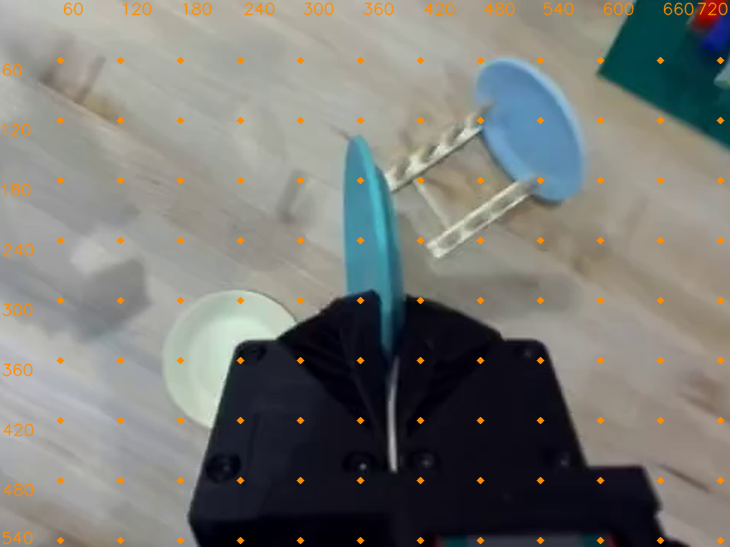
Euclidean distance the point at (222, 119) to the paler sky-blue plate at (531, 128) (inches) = 9.9
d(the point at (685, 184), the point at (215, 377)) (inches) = 17.0
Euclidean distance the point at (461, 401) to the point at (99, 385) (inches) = 16.3
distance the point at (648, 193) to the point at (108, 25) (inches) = 18.9
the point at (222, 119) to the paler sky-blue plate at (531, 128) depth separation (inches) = 2.6
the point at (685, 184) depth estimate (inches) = 18.6
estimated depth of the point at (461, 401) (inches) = 5.2
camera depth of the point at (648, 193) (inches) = 18.6
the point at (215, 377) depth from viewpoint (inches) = 18.2
